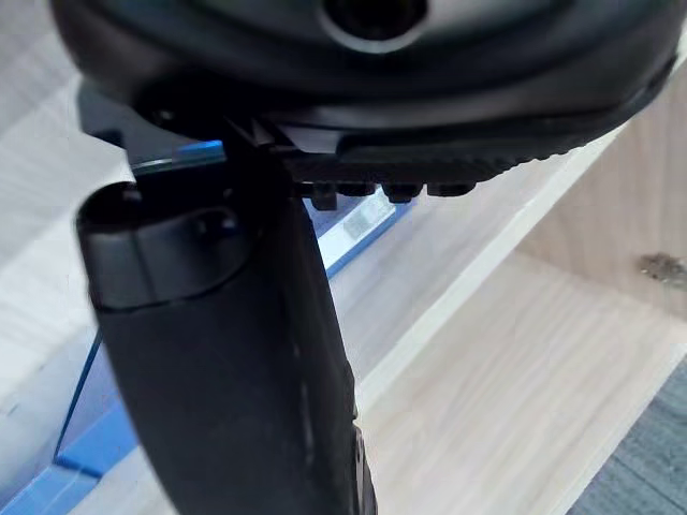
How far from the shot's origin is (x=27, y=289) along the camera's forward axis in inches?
14.60

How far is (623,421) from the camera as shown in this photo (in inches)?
17.56

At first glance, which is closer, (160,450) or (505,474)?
(160,450)

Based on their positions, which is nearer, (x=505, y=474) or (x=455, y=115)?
(x=455, y=115)

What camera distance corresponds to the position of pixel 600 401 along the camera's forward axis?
1.521ft

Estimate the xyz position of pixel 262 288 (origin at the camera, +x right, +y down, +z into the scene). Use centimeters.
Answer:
(-1.5, 0.4, 5.5)

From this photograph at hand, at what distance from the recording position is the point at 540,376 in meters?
0.521

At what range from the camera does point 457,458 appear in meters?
0.509

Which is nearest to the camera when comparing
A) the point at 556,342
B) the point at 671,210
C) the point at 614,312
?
the point at 671,210

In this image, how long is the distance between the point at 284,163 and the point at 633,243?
40.7 centimetres

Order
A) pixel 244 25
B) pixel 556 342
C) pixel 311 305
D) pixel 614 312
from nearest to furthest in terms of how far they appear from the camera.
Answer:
pixel 244 25
pixel 311 305
pixel 614 312
pixel 556 342

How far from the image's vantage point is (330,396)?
69mm

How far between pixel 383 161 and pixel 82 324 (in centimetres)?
50.9

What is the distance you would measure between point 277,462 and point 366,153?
0.060 metres

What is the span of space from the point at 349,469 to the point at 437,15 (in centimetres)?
8.7

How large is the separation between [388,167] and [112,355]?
6.1cm

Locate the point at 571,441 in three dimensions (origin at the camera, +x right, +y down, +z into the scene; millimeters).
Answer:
(311, 250, 456)

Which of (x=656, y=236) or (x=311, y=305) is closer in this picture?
(x=311, y=305)

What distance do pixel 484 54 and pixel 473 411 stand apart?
0.594 metres

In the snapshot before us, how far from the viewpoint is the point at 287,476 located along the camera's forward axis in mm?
62

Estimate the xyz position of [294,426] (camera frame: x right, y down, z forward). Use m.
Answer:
(-0.010, 0.030, 0.060)

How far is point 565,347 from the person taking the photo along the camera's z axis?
1.692ft

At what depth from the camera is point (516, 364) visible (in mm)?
548
